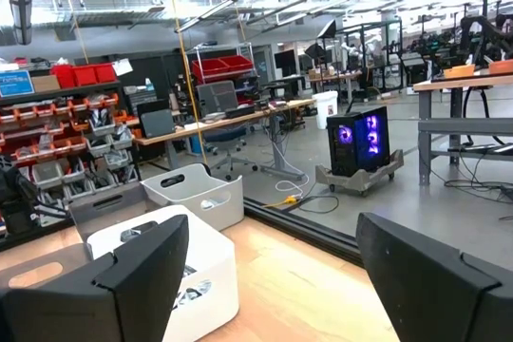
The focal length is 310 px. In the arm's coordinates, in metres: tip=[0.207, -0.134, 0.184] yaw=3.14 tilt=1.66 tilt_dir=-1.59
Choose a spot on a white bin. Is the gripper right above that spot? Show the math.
White bin: pixel (209, 196)
Where the gripper would land: below the image
Error right in the image ≈ -0.083 m
Error up in the image ≈ 0.377 m
Image right, in the arm's axes = (cos(yaw), sin(yaw)) = (cos(3.14), sin(3.14)) = (-1.000, 0.002)
Image up, in the arm's axes = (-sin(yaw), cos(yaw)) = (-0.002, -1.000)
Move = error right * image right + error up * image up = -0.083 * (-1.000, 0.002) + 0.377 * (-0.002, -1.000) = (0.082, -0.377) m
Goal = tip + move = (0.207, -0.134) + (0.082, -0.377) = (0.289, -0.511) m
Length of the move = sqrt(0.082^2 + (-0.377)^2) = 0.386 m
Lined up (within 0.02 m)? 0.386 >= 0.02, so no
